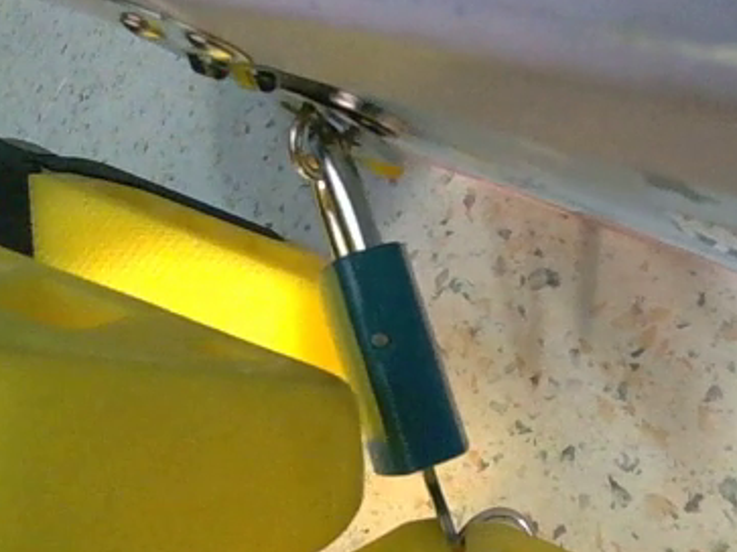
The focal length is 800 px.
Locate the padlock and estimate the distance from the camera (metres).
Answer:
(392, 356), 0.087 metres

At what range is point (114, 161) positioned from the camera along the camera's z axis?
0.243 meters

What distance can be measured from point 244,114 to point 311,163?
0.110 m

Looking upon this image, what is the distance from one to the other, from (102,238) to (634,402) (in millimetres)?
80

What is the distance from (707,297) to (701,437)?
0.018 meters

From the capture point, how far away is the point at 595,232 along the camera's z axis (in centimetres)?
11.6

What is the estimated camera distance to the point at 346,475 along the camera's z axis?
0.247ft

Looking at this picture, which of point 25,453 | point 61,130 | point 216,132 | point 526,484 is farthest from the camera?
point 61,130

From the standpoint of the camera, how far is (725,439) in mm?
95

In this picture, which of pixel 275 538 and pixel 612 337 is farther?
pixel 612 337

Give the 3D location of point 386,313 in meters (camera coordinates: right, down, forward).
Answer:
(0.002, 0.004, 0.088)

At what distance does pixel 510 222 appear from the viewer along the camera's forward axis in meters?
0.129

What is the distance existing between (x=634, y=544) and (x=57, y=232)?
94 mm

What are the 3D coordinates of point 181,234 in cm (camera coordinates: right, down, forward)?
(-2.6, -0.6, 11.7)

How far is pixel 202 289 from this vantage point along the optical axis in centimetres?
11.7

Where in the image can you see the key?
[449, 512]

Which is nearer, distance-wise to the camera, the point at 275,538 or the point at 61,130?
the point at 275,538

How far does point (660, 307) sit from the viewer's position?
4.15 inches

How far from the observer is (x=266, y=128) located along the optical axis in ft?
0.618
